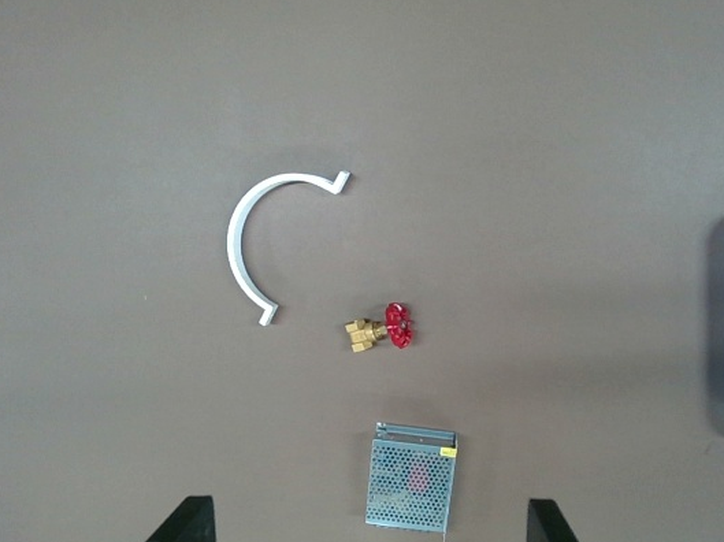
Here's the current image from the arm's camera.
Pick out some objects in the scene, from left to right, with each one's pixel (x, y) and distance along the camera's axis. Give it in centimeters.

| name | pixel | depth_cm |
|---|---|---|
| white curved plastic part | [242, 210] | 60.2 |
| brass valve | [364, 334] | 61.1 |

